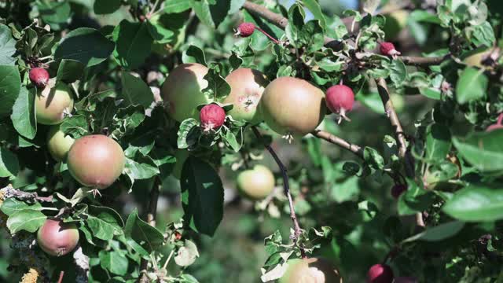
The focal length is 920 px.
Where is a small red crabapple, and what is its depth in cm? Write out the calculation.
Location: (340, 101)
Opposite edges: (336, 85), (346, 120)
Span in the image = √((346 - 336)² + (120 - 85)²) = 36 px
Real span ≈ 3.0 cm
Distance = focal length × real span / span in the image = 920 × 3.0 / 36 = 76.7 cm
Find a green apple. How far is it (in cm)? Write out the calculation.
Location: (255, 182)
Opposite edges: (237, 188), (273, 177)
Span in the image = √((273 - 237)² + (188 - 177)²) = 38 px
Real span ≈ 4.5 cm
Distance = focal length × real span / span in the image = 920 × 4.5 / 38 = 108.9 cm
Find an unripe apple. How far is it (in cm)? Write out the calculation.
Location: (292, 106)
Opposite edges: (261, 99), (324, 113)
Span in the image = √((324 - 261)² + (113 - 99)²) = 65 px
Real span ≈ 5.4 cm
Distance = focal length × real span / span in the image = 920 × 5.4 / 65 = 76.4 cm
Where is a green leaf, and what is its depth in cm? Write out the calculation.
Location: (201, 196)
Opposite edges: (195, 157), (208, 235)
Span in the image = √((208 - 195)² + (235 - 157)²) = 79 px
Real span ≈ 7.7 cm
Distance = focal length × real span / span in the image = 920 × 7.7 / 79 = 89.7 cm
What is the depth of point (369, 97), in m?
1.228
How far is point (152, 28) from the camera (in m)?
0.919
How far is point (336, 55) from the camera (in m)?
0.772
